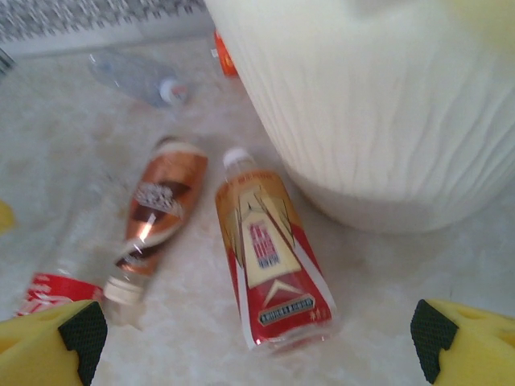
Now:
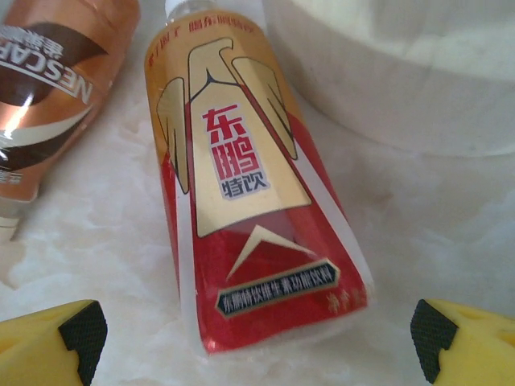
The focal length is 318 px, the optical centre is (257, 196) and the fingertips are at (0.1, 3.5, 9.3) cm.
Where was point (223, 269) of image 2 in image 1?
[261, 302]
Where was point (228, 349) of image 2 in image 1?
[266, 340]
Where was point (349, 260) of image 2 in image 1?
[320, 295]
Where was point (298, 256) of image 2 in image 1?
[295, 294]
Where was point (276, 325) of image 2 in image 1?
[286, 327]
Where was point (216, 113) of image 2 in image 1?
[254, 226]
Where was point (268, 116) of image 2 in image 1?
[279, 226]
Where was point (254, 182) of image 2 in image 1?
[274, 260]
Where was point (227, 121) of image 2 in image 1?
[259, 230]
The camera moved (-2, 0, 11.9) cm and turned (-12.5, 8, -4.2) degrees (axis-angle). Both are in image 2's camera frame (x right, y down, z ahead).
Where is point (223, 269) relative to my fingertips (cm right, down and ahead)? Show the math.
In image 1: (261, 302)
Lens distortion: small
Without the rotation = (261, 302) rotated by (12.5, -8, 4.2) degrees = (212, 228)
Parallax in y = 228 - 269 = -41 px
Pixels from centre = 228 - 196 = 32 px
Depth = (focal length * move down - pixels from centre * move ahead) / parallax = (318 * 0 - 32 * 11.9) / (-41) = (0 - 380.8) / (-41) = -380.8 / (-41) = 9.3 cm
Right of the camera = (x - centre x) * depth / focal length = (223 - 257) * 9.3 / 318 = -1.0 cm
Down from the camera = (y - centre y) * depth / focal length = (269 - 196) * 9.3 / 318 = 2.1 cm
Offset = (right, down, depth) - fingertips = (-1.0, 2.1, 9.3) - (0.1, 3.5, 9.3) = (-1.1, -1.4, 0.0) cm
Is that point where the fingertips would close? maybe
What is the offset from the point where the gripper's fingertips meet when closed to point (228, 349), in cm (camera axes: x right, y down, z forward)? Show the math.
In image 1: (266, 340)
Lens distortion: small
Without the rotation = (266, 340) rotated by (12.5, -8, 4.2) degrees = (215, 262)
Parallax in y = 262 - 349 = -87 px
Pixels from centre = 262 - 196 = 66 px
Depth = (focal length * move down - pixels from centre * move ahead) / parallax = (318 * 0 - 66 * 11.9) / (-87) = (0 - 785.4) / (-87) = -785.4 / (-87) = 9.0 cm
Right of the camera = (x - centre x) * depth / focal length = (228 - 257) * 9.0 / 318 = -0.8 cm
Down from the camera = (y - centre y) * depth / focal length = (349 - 196) * 9.0 / 318 = 4.3 cm
Offset = (right, down, depth) - fingertips = (-0.8, 4.3, 9.0) - (0.1, 3.5, 9.3) = (-0.9, 0.8, -0.3) cm
Is that point where the fingertips would close? yes
